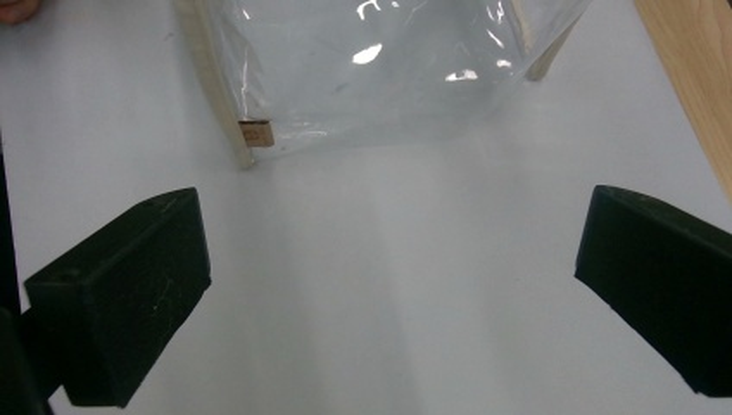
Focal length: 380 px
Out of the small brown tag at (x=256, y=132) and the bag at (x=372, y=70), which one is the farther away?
The bag, by depth.
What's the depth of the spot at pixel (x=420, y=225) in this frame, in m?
Looks like 0.265 metres.
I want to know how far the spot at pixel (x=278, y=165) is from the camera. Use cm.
Maybe 27.1 centimetres.
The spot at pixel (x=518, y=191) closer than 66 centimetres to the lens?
Yep
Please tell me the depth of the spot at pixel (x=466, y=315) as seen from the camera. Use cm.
Somewhere near 25.5 centimetres.
